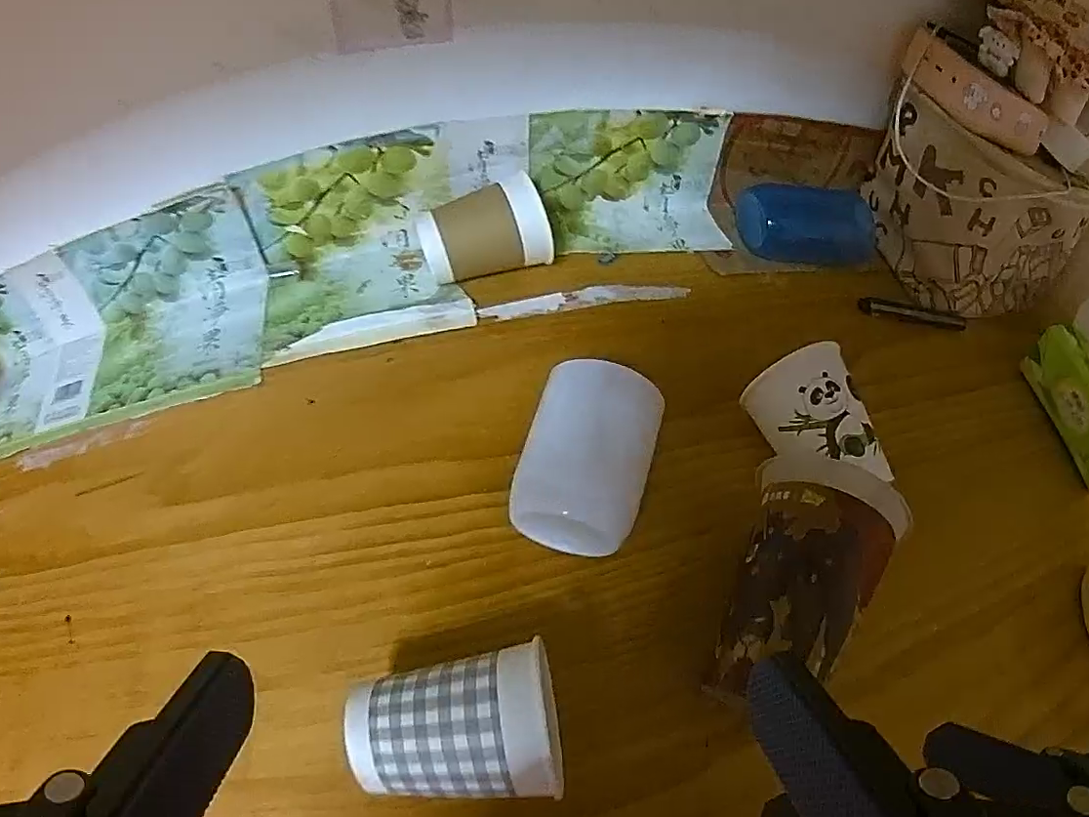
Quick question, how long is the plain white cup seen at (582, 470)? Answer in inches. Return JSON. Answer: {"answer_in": 3.9}
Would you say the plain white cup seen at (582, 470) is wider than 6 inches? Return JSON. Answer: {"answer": false}
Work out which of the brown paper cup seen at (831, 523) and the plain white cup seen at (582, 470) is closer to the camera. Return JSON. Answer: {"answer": "brown paper cup"}
